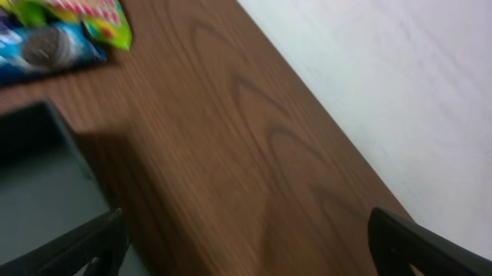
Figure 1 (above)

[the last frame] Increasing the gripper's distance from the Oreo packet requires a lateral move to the right.
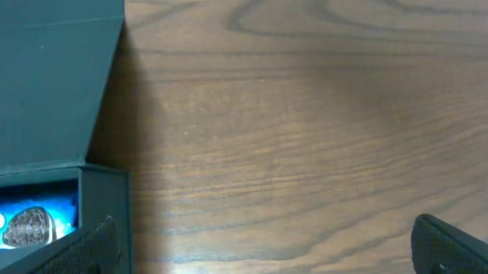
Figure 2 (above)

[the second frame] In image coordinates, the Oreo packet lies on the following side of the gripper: left.
